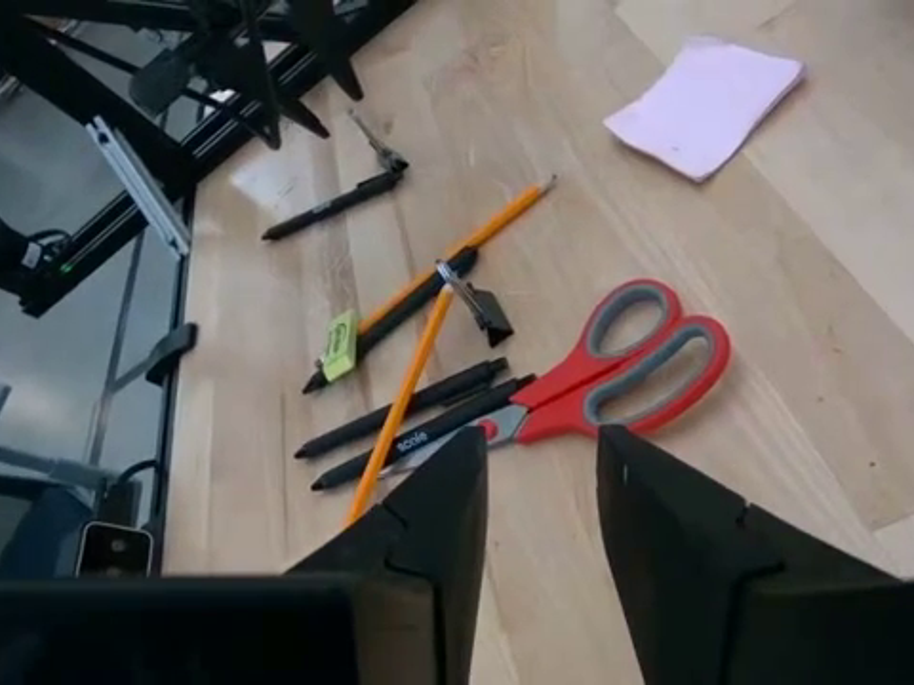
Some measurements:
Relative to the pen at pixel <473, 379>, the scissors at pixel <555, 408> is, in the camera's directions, 3.7 cm to the right, 1.1 cm down and 3.6 cm back.
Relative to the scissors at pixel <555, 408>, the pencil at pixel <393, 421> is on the left in the image.
